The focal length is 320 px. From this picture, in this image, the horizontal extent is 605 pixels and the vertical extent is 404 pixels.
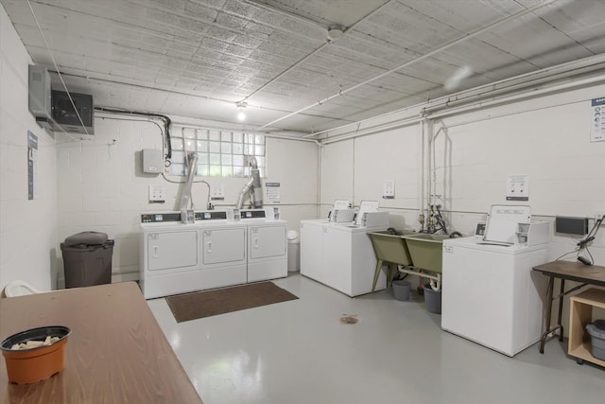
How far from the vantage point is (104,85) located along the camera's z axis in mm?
3699

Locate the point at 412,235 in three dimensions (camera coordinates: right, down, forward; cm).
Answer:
(146, 44, 418)

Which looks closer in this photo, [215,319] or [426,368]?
[426,368]

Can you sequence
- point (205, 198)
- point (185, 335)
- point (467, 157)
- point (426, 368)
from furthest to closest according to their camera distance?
point (205, 198), point (467, 157), point (185, 335), point (426, 368)

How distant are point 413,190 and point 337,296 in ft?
6.07

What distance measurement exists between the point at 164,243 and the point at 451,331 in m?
3.61

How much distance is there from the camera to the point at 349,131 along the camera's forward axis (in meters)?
5.72

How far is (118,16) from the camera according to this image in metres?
2.29

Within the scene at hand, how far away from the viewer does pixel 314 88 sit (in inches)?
151

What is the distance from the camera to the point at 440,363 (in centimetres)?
264

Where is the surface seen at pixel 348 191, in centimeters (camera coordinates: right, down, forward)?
(83, -19, 574)

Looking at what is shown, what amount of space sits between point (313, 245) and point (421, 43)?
3.20 metres

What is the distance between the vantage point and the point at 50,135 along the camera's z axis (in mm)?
3836

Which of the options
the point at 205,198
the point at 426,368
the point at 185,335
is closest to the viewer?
the point at 426,368

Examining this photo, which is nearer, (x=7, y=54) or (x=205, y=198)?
(x=7, y=54)

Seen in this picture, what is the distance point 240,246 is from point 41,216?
2418 millimetres

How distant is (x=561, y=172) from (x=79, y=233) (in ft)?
18.4

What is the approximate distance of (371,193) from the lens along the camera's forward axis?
17.2 feet

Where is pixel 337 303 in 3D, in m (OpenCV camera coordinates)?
(0.44, 1.29, 4.03)

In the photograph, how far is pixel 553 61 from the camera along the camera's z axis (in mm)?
3021

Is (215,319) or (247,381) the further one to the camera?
(215,319)

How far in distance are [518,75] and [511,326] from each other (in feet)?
8.34

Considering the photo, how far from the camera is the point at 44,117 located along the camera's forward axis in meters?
3.08
